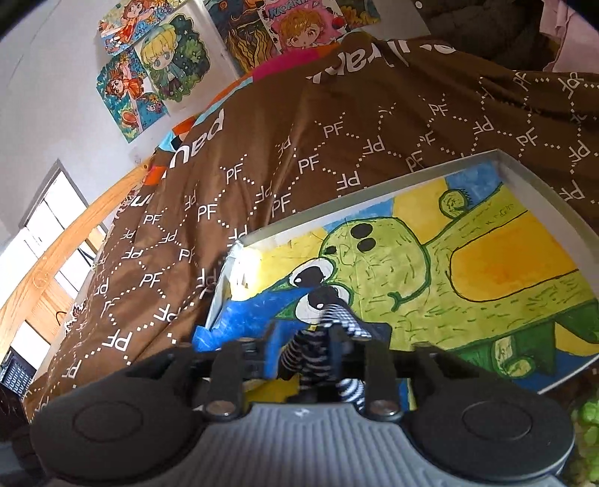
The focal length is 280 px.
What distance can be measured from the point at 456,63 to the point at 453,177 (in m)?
0.211

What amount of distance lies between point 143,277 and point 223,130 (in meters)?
0.305

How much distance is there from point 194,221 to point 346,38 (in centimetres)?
44.8

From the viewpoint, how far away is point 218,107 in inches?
20.64

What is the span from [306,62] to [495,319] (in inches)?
21.40

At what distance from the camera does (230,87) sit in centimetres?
54.6

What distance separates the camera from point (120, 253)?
17.02 inches

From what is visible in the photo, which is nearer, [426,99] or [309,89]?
[426,99]

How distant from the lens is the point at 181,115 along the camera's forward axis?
86.6cm

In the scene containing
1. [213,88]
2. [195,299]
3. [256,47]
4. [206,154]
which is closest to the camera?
[195,299]

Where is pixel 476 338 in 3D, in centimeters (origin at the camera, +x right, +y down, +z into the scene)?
(12.3, 5.6, 16.4)

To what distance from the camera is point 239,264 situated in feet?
1.075

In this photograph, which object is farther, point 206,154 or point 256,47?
point 256,47

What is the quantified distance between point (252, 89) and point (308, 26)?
1.509 ft

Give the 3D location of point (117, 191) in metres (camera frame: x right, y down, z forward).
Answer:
(-0.526, -0.193, 0.643)

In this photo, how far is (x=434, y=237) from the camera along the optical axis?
0.814 feet

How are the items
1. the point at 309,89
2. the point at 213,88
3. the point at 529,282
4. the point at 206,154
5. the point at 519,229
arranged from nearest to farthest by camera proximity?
the point at 529,282 → the point at 519,229 → the point at 309,89 → the point at 206,154 → the point at 213,88

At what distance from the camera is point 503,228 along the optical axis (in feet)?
0.698

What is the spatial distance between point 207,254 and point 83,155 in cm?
119.0

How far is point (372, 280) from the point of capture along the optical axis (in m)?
0.251

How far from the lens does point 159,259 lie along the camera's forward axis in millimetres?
381

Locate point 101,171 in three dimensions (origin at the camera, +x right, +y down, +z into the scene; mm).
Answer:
(-951, -420, 1005)

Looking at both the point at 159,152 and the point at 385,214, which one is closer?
the point at 385,214
